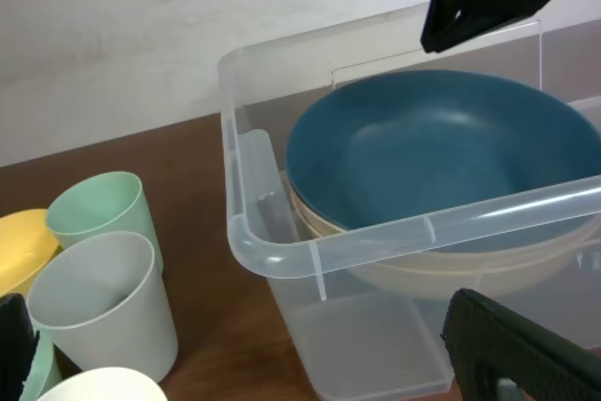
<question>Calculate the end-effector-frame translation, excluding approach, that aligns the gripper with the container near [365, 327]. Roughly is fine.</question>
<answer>That's 6 cm right and 9 cm down.</answer>
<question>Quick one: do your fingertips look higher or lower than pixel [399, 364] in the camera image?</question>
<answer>The fingertips are higher in the camera image.</answer>
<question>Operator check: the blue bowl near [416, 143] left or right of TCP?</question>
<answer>Easy: right.</answer>
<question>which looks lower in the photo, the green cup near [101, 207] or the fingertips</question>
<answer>The fingertips are lower in the photo.</answer>
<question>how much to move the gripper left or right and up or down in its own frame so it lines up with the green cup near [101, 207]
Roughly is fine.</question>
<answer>The alignment correction needed for the green cup near [101, 207] in the end effector's frame is 12 cm left and 12 cm down.</answer>
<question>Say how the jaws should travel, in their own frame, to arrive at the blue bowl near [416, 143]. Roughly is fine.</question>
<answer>The fingertips will meet the blue bowl near [416, 143] after a gripper-frame move of 15 cm right, 8 cm down and 27 cm forward.</answer>
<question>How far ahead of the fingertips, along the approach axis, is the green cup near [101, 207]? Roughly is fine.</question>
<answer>Roughly 24 cm.</answer>
